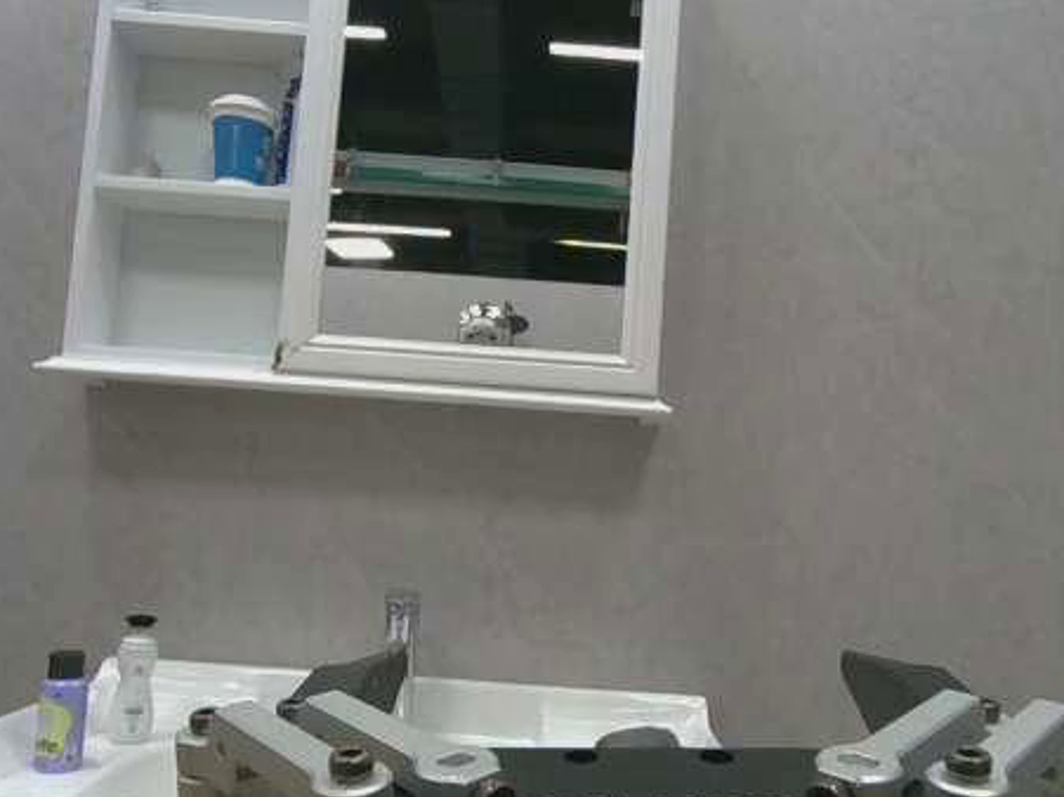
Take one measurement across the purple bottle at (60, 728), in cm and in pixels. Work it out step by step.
Physical size ≈ 12.3 cm
Edge pixels: (56, 771), (68, 649)
Apparent size = √((68 − 56)² + (771 − 649)²) = 123 px
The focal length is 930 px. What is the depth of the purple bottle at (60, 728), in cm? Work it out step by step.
Depth = focal length × physical size / apparent size = 930 × 12.3 / 123 = 93.0 cm
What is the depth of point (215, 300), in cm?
123.8
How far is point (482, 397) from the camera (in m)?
1.127
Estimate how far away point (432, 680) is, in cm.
121.8
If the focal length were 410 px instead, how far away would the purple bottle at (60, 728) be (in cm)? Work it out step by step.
Depth = focal length × physical size / apparent size = 410 × 12.3 / 123 = 41.0 cm
